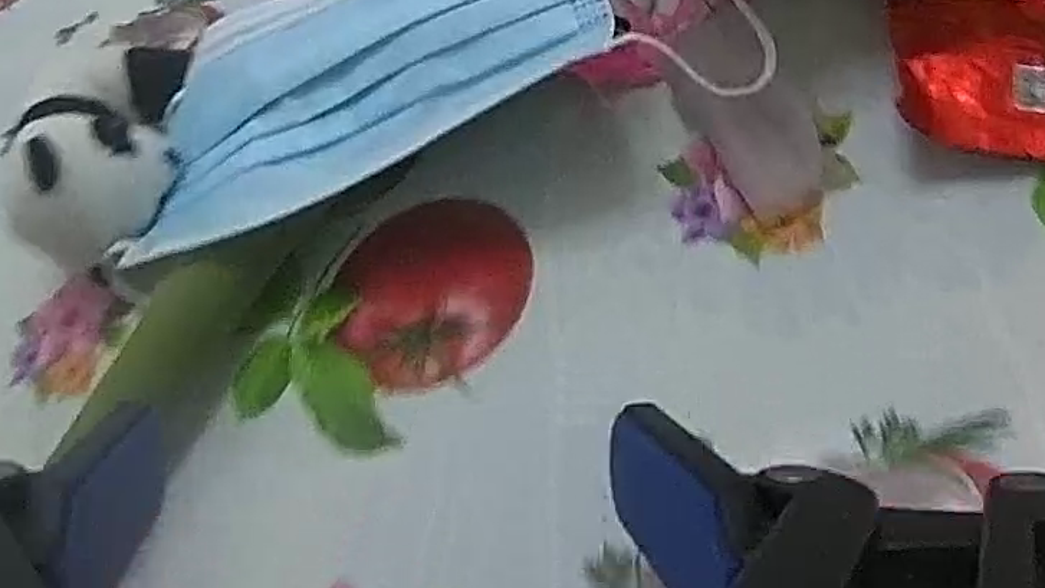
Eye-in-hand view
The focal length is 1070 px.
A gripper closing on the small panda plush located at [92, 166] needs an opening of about 2.4 inches.
